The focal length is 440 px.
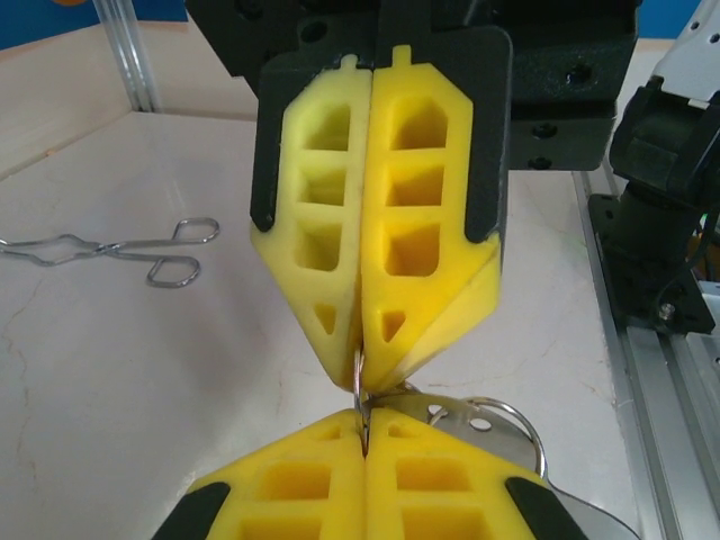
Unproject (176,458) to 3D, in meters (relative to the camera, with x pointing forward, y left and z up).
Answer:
(0.269, 0.113, -0.116)

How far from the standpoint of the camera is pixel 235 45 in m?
0.112

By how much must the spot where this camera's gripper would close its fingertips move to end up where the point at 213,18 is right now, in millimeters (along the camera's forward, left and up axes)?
(13, 37, 96)

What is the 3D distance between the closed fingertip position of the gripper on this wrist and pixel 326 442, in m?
0.019

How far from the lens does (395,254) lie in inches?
3.49

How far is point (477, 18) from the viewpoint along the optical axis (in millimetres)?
83

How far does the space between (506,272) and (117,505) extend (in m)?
0.336

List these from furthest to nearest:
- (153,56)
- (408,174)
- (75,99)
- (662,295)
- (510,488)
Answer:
(153,56) → (75,99) → (662,295) → (408,174) → (510,488)

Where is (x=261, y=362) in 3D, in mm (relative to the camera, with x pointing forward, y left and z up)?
(326, 73, -69)

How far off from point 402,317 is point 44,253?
47.9cm

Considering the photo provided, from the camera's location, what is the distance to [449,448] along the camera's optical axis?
7.3 centimetres

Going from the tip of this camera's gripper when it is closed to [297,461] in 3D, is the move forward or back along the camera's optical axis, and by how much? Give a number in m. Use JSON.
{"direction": "back", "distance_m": 0.022}

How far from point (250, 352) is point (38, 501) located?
14.8 cm

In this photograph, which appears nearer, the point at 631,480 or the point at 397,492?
the point at 397,492

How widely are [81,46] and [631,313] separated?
0.833 m

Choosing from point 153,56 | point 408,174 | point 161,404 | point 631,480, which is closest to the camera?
point 408,174

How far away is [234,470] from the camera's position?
0.069 meters

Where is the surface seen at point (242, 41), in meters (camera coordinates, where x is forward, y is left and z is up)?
(0.111, 0.030, 0.058)

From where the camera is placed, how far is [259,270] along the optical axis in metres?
0.410

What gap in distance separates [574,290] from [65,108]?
75.7 centimetres

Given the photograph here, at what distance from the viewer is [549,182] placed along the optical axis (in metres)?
0.527

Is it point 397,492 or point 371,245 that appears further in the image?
point 371,245

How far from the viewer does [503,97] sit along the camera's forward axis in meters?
0.078

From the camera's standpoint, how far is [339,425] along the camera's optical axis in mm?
83

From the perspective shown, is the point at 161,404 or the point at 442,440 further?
the point at 161,404

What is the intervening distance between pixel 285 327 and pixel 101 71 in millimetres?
652

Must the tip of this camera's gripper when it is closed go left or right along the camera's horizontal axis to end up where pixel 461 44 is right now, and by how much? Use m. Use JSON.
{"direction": "right", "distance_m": 0.017}
